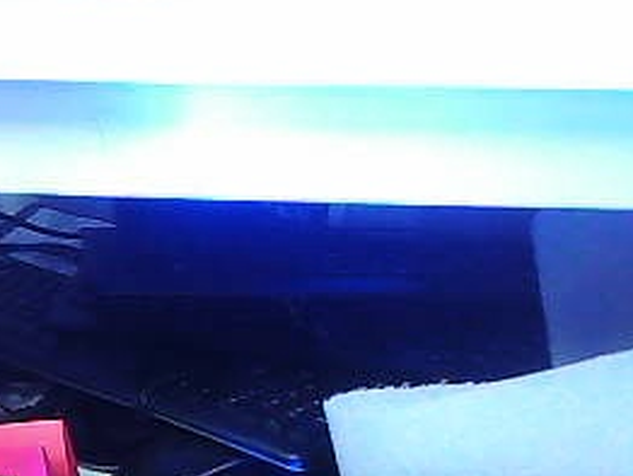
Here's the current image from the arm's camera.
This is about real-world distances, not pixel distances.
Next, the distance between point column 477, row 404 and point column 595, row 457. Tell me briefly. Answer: Roughly 6 cm in a straight line.
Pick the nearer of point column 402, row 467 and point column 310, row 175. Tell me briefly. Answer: point column 310, row 175
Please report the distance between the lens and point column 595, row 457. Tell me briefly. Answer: 53 cm, roughly.
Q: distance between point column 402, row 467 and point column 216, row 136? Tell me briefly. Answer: roughly 20 cm
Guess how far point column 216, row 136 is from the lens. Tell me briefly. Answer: It's about 46 cm away.
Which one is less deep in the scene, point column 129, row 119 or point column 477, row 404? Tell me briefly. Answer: Point column 129, row 119 is nearer.
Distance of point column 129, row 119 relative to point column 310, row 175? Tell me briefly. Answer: The distance is about 8 cm.
